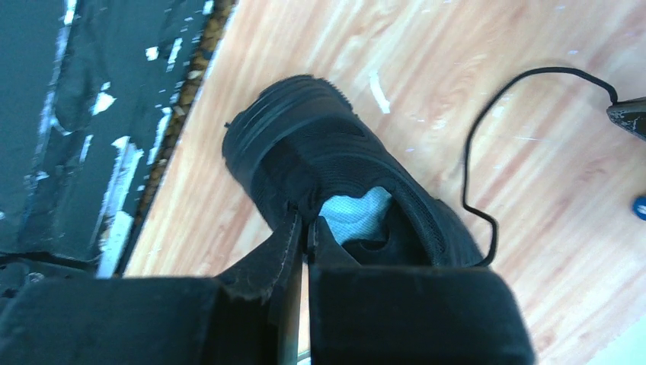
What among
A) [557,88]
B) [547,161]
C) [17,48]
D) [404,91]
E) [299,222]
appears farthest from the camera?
[547,161]

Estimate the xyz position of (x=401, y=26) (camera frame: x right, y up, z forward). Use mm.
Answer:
(54, 102, 217)

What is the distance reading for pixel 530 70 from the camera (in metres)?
0.253

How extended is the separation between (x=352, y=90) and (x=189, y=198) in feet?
0.467

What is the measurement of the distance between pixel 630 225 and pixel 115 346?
521mm

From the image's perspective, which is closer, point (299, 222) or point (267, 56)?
point (299, 222)

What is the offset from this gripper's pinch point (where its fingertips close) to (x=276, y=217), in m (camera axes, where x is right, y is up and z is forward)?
(-0.015, 0.000, 0.008)

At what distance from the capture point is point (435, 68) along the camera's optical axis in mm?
236

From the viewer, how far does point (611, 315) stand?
47.6 centimetres

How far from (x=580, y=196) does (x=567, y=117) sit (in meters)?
0.105

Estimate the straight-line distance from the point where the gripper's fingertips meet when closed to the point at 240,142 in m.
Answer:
0.070

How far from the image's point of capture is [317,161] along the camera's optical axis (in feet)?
0.505

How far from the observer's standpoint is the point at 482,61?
0.242 metres

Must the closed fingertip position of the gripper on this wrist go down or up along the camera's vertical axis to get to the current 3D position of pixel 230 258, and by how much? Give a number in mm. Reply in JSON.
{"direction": "down", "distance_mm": 48}

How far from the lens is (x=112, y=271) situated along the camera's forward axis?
258 mm

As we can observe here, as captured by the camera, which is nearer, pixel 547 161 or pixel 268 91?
pixel 268 91

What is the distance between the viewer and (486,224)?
12.81 inches

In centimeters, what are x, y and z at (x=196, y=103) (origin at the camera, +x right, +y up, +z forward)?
(-7.9, 5.0, 21.1)

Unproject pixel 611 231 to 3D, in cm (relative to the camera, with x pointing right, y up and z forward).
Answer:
(34.1, -5.9, 37.8)

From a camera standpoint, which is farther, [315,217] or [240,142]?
[240,142]

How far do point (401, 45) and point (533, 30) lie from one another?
0.104 meters

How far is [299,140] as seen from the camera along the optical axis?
0.166m

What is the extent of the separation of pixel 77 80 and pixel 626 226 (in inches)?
21.60

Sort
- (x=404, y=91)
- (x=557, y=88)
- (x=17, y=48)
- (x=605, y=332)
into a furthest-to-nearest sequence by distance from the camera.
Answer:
1. (x=605, y=332)
2. (x=557, y=88)
3. (x=404, y=91)
4. (x=17, y=48)

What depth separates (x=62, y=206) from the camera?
222mm

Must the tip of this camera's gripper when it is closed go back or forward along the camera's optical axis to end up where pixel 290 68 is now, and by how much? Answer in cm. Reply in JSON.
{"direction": "forward", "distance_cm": 6.4}

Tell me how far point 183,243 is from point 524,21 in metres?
0.306
